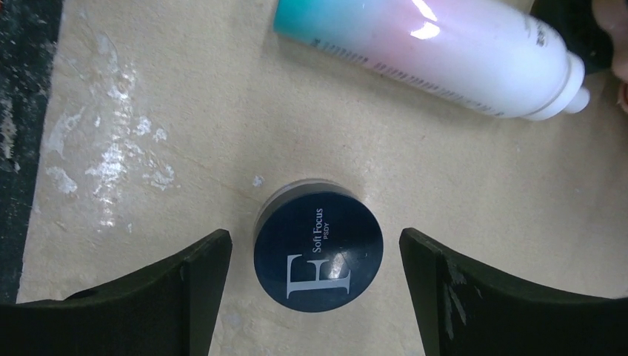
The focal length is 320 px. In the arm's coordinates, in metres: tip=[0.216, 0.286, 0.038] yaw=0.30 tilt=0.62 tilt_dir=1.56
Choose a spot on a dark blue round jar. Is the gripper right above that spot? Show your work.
Dark blue round jar: pixel (319, 251)
Going straight down, the gripper lands at: (314, 236)
Gap right in the image ≈ 0.003 m
Gap up in the image ≈ -0.008 m
Image right, in the arm's axes = (cos(yaw), sin(yaw)) = (cos(0.30), sin(0.30)) = (0.955, 0.296)
Image up, in the arm's axes = (-sin(yaw), cos(yaw)) = (-0.296, 0.955)
Move = gap right * image right + gap up * image up = 0.003 * (0.955, 0.296) + (-0.008) * (-0.296, 0.955) = (0.005, -0.007) m
New position = tip + move = (0.216, 0.286) + (0.005, -0.007) = (0.221, 0.279) m
Length of the move = sqrt(0.005^2 + (-0.007)^2) = 0.009 m
Lined up (within 0.02 m)? 0.009 < 0.02, so yes
